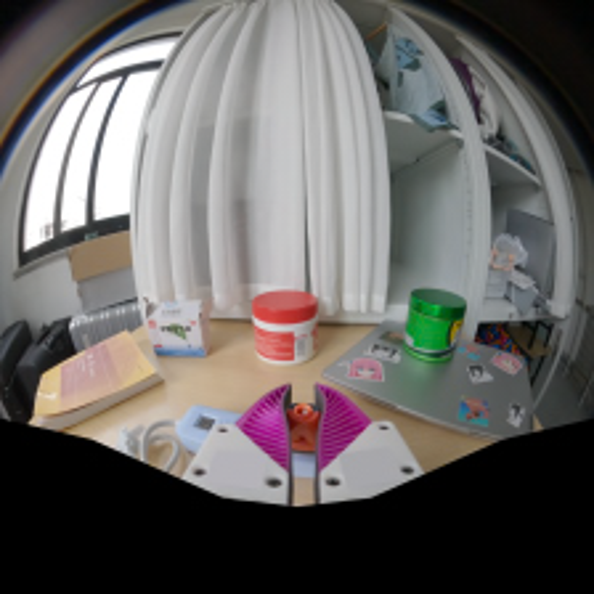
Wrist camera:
how far away is point (202, 247) from the camera in this shot
Options: 10.7 inches | 15.9 inches
15.9 inches
Depth check: which is nearer the camera, point (205, 436) or point (343, 200)?
Options: point (205, 436) | point (343, 200)
point (205, 436)
Between point (417, 327) and point (343, 200), what's the distance?
Options: 3.6 inches | 5.7 inches | 9.0 inches | 14.2 inches
9.0 inches
Taking depth into account, what's the distance between point (202, 247) and point (417, 409)?
Options: 8.8 inches | 16.8 inches | 4.6 inches | 32.1 inches
16.8 inches
Point (417, 409) vs point (263, 147): is the first one farther from the camera?
Options: Yes | No
No
